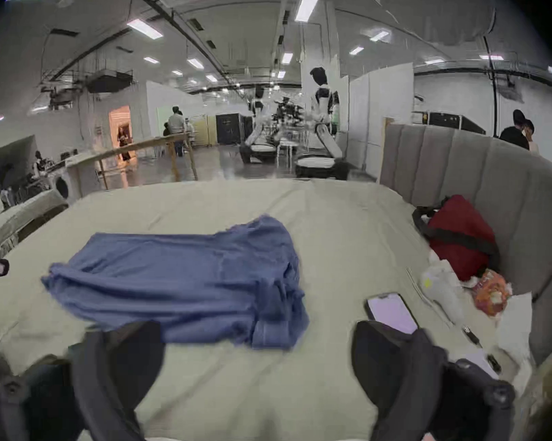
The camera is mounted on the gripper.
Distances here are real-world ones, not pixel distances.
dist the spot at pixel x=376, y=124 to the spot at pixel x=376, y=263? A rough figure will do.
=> About 298 cm.
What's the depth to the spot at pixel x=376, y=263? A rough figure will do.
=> About 39 cm.
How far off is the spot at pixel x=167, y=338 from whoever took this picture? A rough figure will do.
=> About 22 cm.
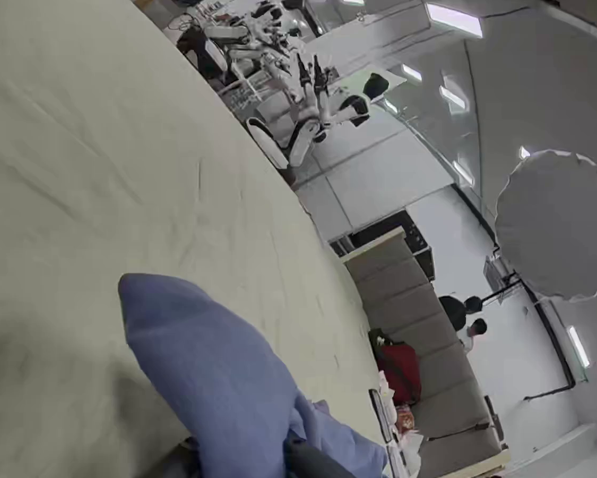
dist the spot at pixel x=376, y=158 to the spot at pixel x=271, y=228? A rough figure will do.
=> About 324 cm.
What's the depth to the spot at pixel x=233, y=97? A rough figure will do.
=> About 324 cm.
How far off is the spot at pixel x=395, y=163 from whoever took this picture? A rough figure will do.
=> About 337 cm.
